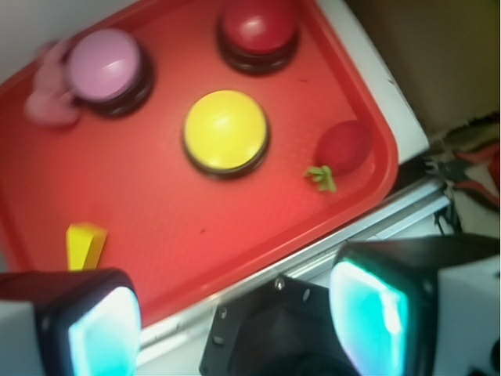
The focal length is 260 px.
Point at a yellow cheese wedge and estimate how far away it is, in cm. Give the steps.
Position in the image: (86, 238)
Opposite edges: (66, 247), (102, 247)
Apparent size = 102 - 66 = 36 px
Actual size: about 3.2 cm
Depth = focal length * actual size / apparent size = 260 * 3.2 / 36 = 23.1 cm
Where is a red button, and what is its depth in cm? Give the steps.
Position in the image: (260, 27)
Opposite edges: (222, 27), (297, 27)
Apparent size = 297 - 222 = 75 px
Actual size: about 7.2 cm
Depth = focal length * actual size / apparent size = 260 * 7.2 / 75 = 25.0 cm
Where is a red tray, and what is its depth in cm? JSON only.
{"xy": [190, 233], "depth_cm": 26.1}
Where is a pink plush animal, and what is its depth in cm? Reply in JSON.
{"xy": [49, 106], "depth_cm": 24.6}
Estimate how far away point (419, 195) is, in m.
0.248
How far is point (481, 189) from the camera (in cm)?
23.4
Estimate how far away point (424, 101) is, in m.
0.259
